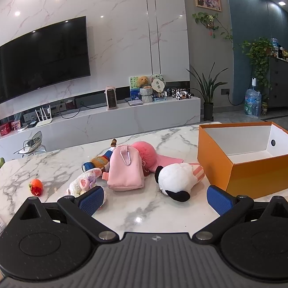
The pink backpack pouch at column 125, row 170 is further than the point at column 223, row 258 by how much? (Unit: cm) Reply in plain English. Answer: The pink backpack pouch at column 125, row 170 sits deeper in the scene than the point at column 223, row 258, by 37.6 centimetres.
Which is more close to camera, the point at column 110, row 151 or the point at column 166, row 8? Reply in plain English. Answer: In the depth comparison of the point at column 110, row 151 and the point at column 166, row 8, the closer one is the point at column 110, row 151.
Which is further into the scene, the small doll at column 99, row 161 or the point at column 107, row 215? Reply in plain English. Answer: In terms of distance to the camera, between the small doll at column 99, row 161 and the point at column 107, row 215 the larger belongs to the small doll at column 99, row 161.
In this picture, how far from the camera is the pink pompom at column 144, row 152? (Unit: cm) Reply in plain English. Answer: The pink pompom at column 144, row 152 lies at roughly 46.0 centimetres from the camera.
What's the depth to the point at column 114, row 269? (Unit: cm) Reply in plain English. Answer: From where the picture was taken, the point at column 114, row 269 is about 4.4 centimetres away.
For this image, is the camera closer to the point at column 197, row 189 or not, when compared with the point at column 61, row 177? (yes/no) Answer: Yes.
